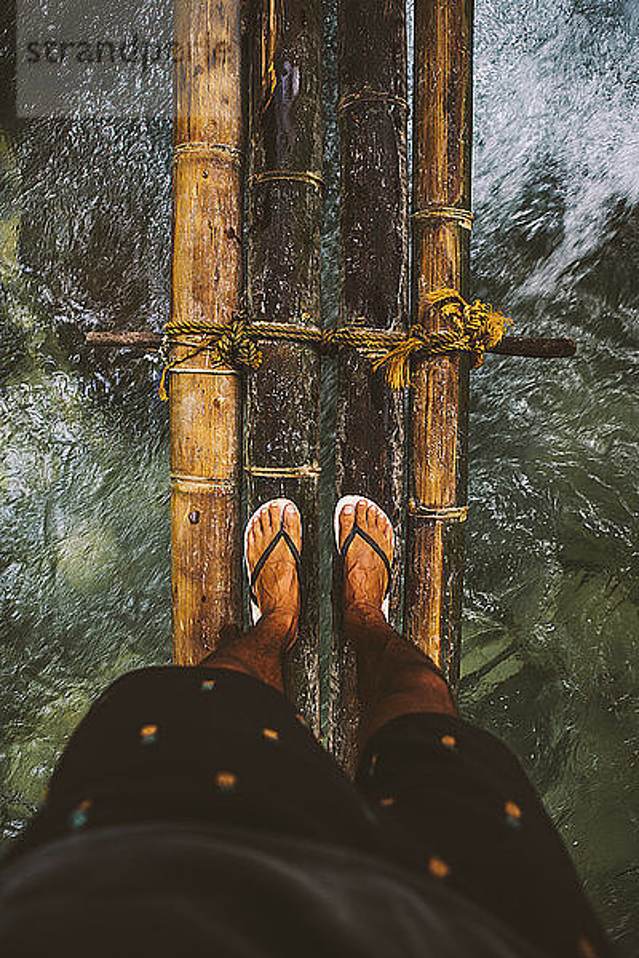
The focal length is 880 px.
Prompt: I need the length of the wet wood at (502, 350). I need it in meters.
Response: 0.89 m

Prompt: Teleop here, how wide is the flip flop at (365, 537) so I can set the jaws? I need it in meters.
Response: 0.11 m

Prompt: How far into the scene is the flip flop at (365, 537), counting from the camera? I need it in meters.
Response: 1.63 m

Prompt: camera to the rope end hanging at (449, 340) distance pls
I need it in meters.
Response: 1.58 m

